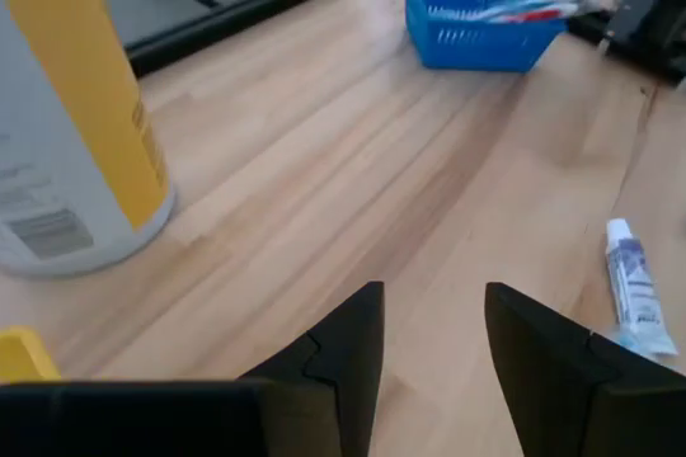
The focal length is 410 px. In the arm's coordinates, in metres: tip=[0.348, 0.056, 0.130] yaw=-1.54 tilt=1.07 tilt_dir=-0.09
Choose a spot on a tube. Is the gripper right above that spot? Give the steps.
Tube: at (634, 291)
Where the gripper would land: (367, 438)
Gap right in the picture ≈ 0.176 m
Gap up in the picture ≈ 0.095 m
Picture right, in the arm's axes = (cos(yaw), sin(yaw)) = (cos(-1.54), sin(-1.54)) = (0.031, -1.000)
Picture up, in the arm's axes = (-sin(yaw), cos(yaw)) = (1.000, 0.031)
Move = gap right × picture right + gap up × picture up = 0.176 × (0.031, -1.000) + 0.095 × (1.000, 0.031) = (0.100, -0.173) m
Goal = tip + move = (0.348, 0.056) + (0.100, -0.173) = (0.448, -0.117) m
Length of the move = √(0.100² + (-0.173)²) = 0.200 m
Lined up (within 0.02 m)? 0.200 ≥ 0.02, so no
